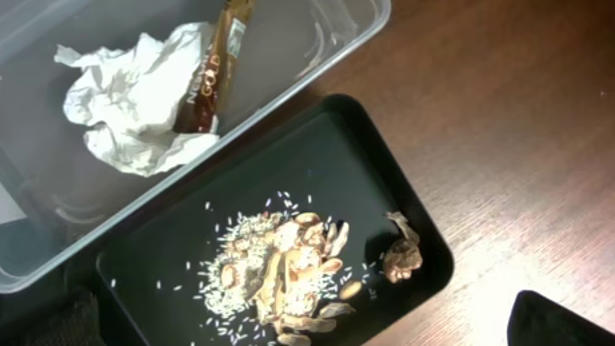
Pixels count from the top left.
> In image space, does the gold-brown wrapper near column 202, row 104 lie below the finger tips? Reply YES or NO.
NO
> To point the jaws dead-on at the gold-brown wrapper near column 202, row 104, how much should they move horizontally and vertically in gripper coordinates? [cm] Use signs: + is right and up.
(-7.7, -3.4)
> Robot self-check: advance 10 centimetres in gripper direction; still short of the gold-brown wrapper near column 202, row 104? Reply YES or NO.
YES
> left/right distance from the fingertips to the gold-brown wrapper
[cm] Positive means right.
-7.7
